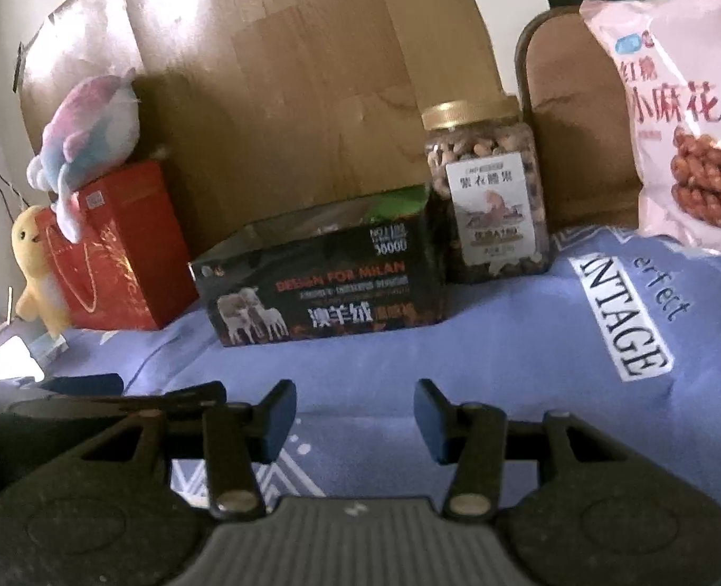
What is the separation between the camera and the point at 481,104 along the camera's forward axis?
27.3 centimetres

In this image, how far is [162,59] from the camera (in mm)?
387

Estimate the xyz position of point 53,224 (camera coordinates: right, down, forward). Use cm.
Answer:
(-41.3, -9.4, 40.4)

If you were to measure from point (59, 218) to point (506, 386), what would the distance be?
0.47 meters

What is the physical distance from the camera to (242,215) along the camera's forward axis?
0.47m

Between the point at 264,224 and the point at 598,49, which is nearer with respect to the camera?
the point at 598,49

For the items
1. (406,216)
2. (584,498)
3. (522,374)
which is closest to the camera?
(584,498)

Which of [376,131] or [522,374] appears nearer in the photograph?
[522,374]

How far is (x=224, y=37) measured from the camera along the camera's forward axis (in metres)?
0.36

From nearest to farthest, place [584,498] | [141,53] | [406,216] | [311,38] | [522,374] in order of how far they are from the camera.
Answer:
[584,498] → [522,374] → [406,216] → [311,38] → [141,53]

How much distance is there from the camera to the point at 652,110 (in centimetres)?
23.1

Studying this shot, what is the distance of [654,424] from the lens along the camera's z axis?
0.436ft

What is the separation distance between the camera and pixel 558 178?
0.34m

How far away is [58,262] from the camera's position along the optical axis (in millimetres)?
434

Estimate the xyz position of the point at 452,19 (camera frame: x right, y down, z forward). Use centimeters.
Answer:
(9.0, -26.6, 30.8)

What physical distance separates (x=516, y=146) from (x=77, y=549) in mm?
327

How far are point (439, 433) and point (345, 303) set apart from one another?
202 mm

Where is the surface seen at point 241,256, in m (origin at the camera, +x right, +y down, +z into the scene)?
(-0.091, -0.028, 0.291)

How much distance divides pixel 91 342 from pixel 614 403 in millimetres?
542

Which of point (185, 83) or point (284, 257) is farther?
point (185, 83)

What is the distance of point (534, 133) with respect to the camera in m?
0.34

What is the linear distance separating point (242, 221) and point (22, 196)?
55.7cm

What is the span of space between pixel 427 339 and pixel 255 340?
5.80 inches
